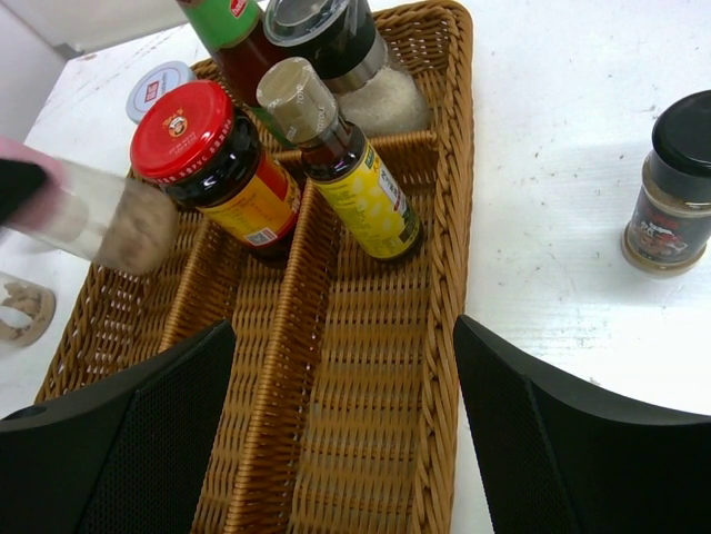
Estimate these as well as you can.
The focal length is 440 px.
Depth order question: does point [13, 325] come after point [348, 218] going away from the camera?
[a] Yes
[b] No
[a]
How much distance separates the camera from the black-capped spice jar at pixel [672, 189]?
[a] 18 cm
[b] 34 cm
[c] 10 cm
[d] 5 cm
[a]
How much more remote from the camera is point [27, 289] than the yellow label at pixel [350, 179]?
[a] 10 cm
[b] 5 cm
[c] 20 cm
[c]
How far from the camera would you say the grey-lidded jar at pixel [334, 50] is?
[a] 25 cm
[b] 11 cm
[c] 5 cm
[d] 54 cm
[a]
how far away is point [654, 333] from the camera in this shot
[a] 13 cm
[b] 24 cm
[b]
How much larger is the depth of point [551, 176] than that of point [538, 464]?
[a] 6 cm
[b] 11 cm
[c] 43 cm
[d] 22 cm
[d]
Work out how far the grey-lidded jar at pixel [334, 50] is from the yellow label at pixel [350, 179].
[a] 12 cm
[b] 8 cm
[b]
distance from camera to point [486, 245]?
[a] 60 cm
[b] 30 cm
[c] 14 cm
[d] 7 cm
[b]
